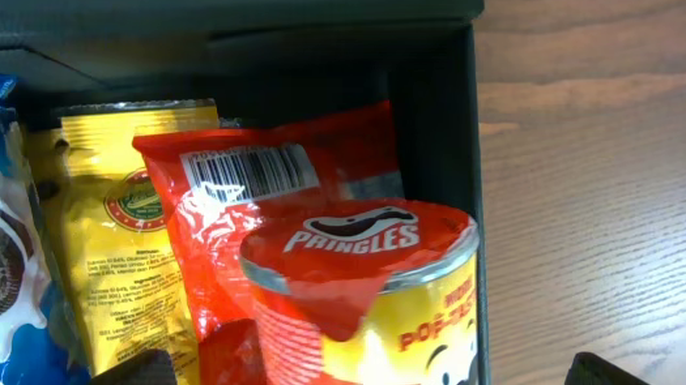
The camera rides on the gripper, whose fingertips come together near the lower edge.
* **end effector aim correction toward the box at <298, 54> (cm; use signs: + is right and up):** (-2, 6)
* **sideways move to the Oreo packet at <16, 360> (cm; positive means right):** -10
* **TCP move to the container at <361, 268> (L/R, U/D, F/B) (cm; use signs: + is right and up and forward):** (0, 2, 2)
